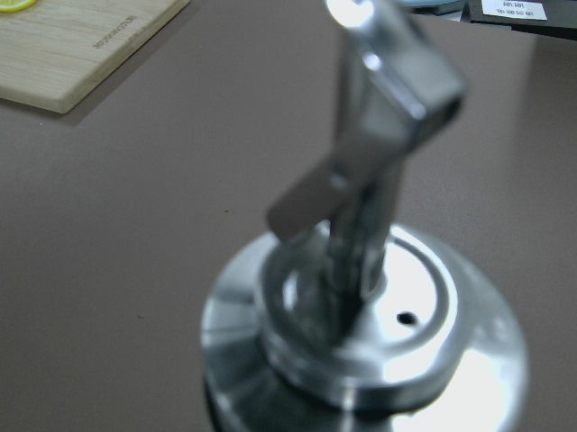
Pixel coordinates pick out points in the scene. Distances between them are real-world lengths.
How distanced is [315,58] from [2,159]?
0.997 feet

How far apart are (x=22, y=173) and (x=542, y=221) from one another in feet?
1.31

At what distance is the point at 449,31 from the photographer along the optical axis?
0.46 m

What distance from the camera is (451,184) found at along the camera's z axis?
1.045 feet

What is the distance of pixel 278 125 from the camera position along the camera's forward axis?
0.37 metres

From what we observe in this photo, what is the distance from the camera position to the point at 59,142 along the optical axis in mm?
361

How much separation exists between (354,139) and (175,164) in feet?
0.81

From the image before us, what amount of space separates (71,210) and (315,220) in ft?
0.78

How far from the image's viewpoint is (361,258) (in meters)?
0.19

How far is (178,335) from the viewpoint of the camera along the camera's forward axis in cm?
24.9

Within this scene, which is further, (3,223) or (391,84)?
(3,223)

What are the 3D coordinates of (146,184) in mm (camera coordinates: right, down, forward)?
(-112, -24, 328)

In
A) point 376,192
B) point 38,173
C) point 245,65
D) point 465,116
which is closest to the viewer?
point 376,192

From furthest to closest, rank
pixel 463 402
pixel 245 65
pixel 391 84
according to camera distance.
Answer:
pixel 245 65 → pixel 463 402 → pixel 391 84

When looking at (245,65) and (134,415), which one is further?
(245,65)

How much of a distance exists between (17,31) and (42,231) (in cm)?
28.5

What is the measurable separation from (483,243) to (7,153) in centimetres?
38.6

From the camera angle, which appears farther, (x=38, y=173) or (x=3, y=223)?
(x=38, y=173)

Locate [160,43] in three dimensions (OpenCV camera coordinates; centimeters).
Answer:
(-14.3, -18.9, 45.9)

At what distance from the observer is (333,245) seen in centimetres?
18.9

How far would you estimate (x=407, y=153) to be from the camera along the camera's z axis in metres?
0.11

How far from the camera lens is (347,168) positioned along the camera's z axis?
12.6cm

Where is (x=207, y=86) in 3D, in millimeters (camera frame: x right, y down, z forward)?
(-80, -125, 406)
